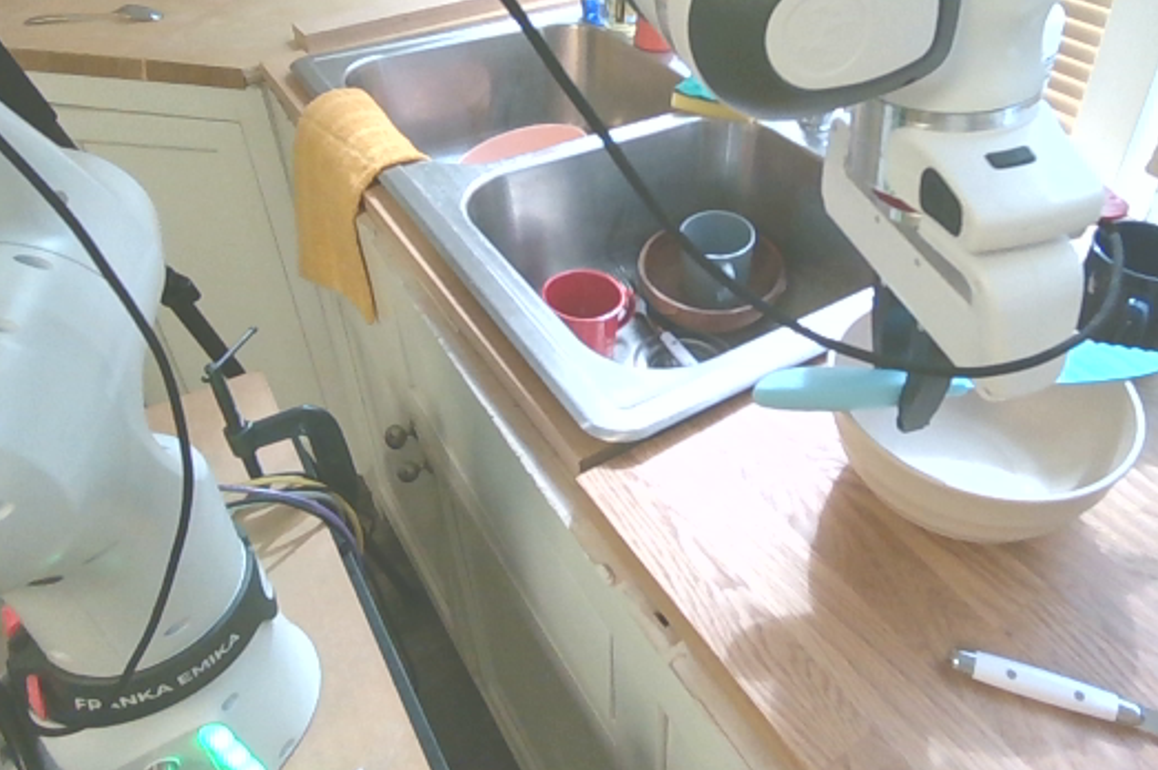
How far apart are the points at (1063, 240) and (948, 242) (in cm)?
4.7
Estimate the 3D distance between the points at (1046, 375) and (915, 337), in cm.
9.0
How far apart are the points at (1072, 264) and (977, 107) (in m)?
0.079
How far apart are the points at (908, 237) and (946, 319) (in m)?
0.048
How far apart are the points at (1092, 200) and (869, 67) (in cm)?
11.6
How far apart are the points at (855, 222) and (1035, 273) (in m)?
0.148
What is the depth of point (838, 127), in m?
0.506
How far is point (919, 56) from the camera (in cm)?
34.0
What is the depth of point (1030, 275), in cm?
37.0
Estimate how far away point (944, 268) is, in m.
0.421
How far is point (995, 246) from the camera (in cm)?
36.7
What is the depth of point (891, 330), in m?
0.516
